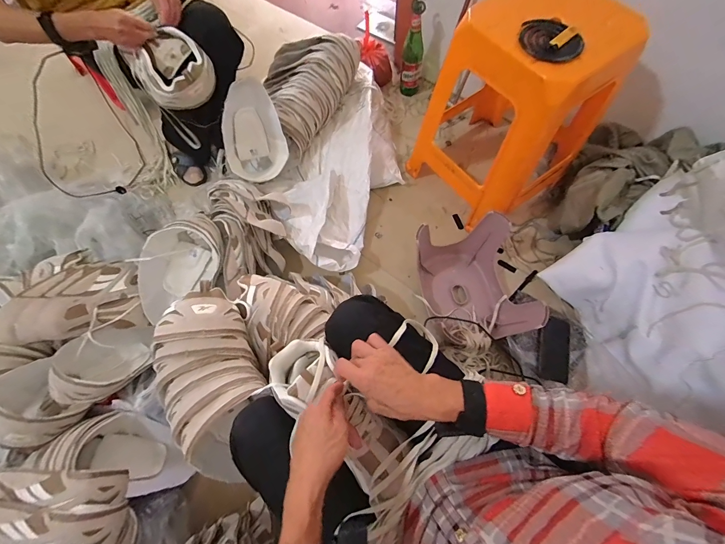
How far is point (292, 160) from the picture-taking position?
101.9 cm

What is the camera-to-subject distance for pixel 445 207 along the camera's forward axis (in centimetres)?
105.0

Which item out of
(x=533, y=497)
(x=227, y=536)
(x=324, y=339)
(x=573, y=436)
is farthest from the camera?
(x=227, y=536)

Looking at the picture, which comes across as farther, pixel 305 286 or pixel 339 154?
pixel 339 154

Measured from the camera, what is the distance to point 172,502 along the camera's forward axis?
715 millimetres

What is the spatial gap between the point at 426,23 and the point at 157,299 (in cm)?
122.4

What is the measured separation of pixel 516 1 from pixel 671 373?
0.965 m

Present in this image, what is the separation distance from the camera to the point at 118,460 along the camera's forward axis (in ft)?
2.322

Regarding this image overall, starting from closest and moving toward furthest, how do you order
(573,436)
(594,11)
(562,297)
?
(573,436) → (594,11) → (562,297)

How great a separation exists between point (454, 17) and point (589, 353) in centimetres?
111.0

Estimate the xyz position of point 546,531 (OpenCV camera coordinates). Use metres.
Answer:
(0.129, 0.182, 0.224)

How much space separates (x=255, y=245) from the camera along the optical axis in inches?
34.62

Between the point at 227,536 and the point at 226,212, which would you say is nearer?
the point at 227,536

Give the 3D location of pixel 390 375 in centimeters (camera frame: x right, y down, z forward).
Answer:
(3.4, 12.6, 38.9)

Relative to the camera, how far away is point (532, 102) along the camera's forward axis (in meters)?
0.630

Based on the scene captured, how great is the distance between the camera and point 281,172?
3.417ft

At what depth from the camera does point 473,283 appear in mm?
944

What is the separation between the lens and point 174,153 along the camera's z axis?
1.071 meters

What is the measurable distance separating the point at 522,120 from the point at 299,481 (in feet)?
2.441

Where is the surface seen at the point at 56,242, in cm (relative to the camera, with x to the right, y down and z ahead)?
(-85.8, -8.2, 89.3)

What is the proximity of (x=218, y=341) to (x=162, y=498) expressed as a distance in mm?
453

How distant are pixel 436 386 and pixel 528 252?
79.2 cm
